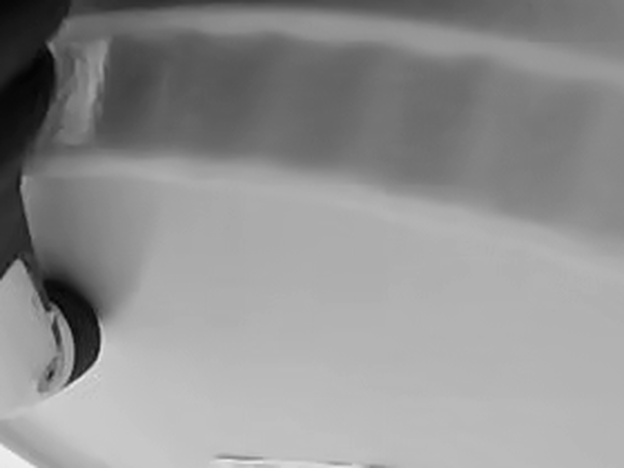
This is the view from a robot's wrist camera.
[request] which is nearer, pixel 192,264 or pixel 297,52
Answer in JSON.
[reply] {"answer": "pixel 297,52"}
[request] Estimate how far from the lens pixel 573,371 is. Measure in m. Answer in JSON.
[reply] {"answer_m": 0.104}
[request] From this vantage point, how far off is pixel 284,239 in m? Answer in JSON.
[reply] {"answer_m": 0.093}
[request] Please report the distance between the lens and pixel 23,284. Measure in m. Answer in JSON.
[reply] {"answer_m": 0.084}
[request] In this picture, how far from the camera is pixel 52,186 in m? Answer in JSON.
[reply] {"answer_m": 0.095}
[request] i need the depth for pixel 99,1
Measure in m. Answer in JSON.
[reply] {"answer_m": 0.073}
